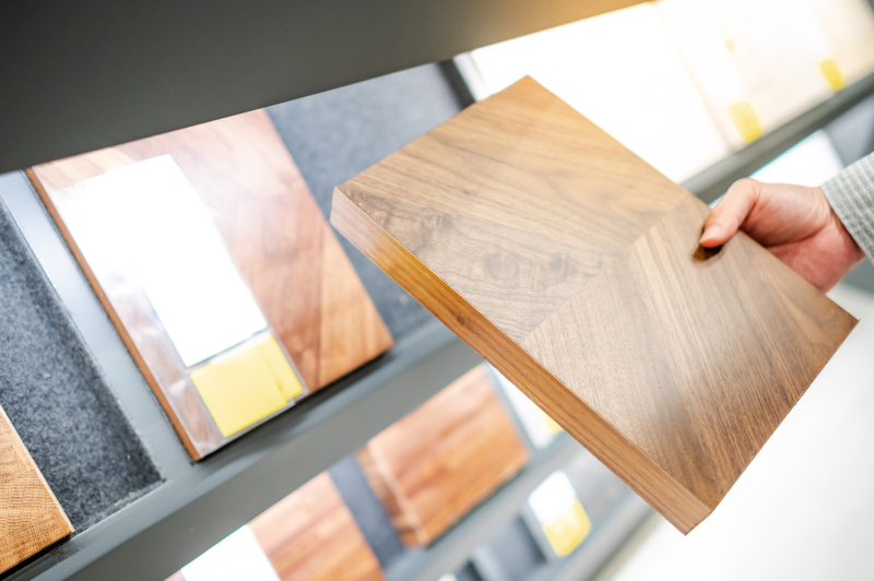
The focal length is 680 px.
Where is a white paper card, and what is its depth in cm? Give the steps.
Pixel: (173, 256)
Edge pixels: (116, 170), (232, 345)
Size in pixels = √((232 - 116)² + (345 - 170)²) = 210 px
True size ≈ 18.0 cm
Depth = focal length × true size / size in pixels = 680 × 18.0 / 210 = 58.3 cm
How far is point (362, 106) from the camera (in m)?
0.819
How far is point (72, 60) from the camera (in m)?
0.323
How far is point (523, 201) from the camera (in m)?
0.494
